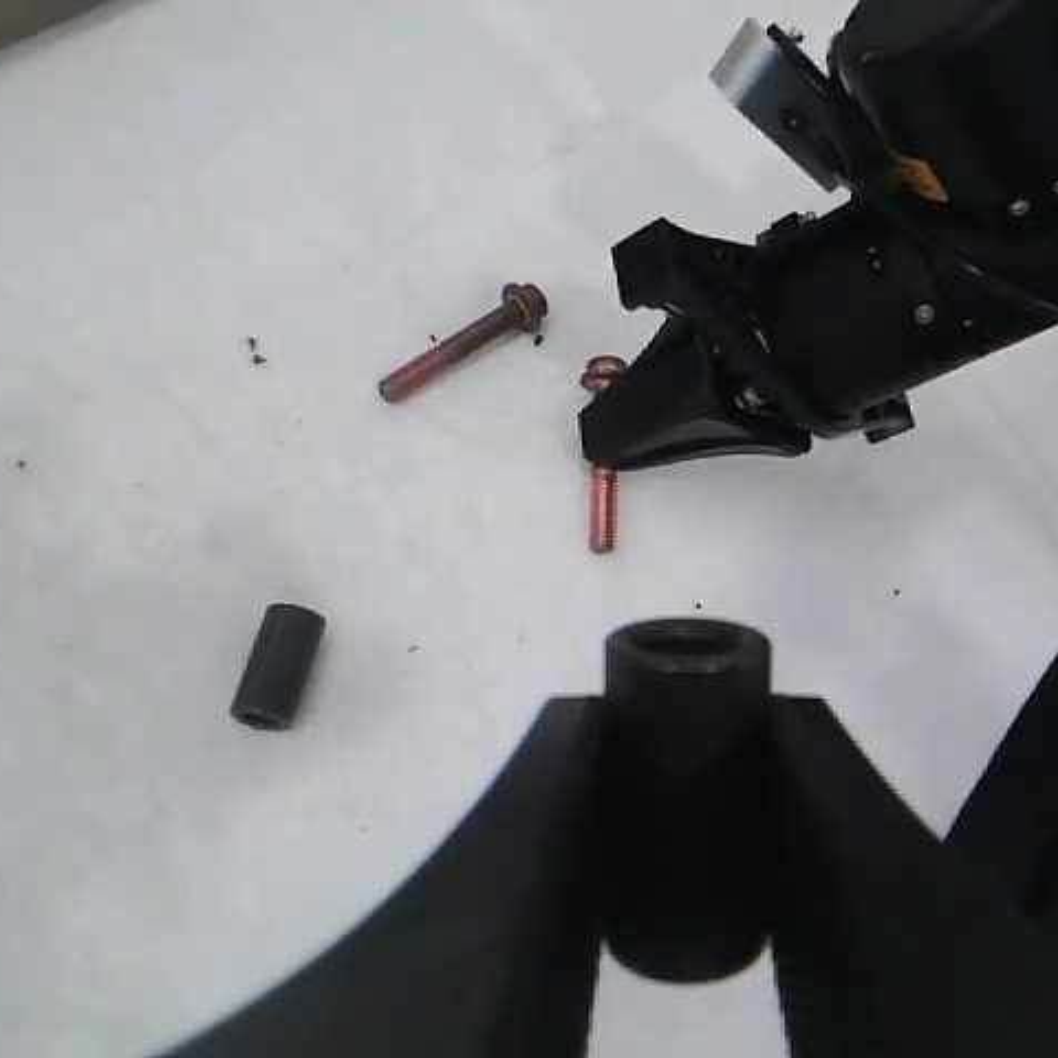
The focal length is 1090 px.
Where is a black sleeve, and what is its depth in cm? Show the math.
Position in the image: (686, 847)
Edge pixels: (685, 618), (685, 984)
Apparent span = 984 - 618 = 366 px
Actual span: about 3.6 cm
Depth = focal length * actual span / apparent span = 1090 * 3.6 / 366 = 10.7 cm
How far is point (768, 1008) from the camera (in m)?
0.339
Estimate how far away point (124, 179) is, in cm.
37.9
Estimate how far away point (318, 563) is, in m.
0.346
